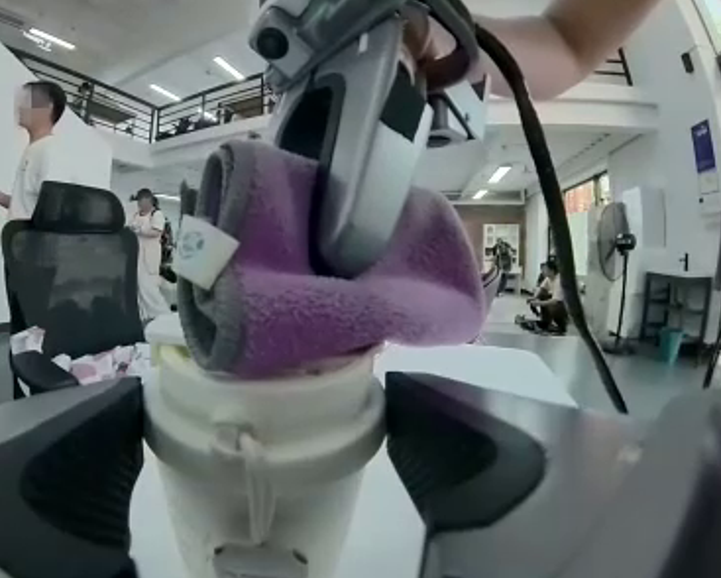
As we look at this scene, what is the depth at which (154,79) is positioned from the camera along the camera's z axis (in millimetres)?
4928

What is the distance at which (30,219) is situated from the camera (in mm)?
504

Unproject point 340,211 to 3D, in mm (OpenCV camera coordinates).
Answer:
(-6, -25, 96)

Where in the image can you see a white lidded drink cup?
(262,518)

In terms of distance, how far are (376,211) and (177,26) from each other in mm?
7210

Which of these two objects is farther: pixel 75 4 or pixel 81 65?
pixel 81 65

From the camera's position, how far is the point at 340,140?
0.097m

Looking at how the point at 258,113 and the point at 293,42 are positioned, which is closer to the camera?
the point at 293,42

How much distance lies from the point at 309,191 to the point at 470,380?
53.2 centimetres

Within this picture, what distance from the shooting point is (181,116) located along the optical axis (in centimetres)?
448.2

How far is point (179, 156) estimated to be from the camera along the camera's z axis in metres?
4.088

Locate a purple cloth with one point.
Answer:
(327, 282)

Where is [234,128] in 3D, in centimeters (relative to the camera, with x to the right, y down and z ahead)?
(-178.7, -240.2, 372.0)

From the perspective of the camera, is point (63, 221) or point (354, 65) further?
point (63, 221)

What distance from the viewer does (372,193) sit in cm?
9.9

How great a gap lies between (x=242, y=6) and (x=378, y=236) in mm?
6512

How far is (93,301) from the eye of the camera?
2.353 feet

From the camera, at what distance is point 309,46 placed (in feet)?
0.372

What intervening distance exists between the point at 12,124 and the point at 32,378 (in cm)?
291.0
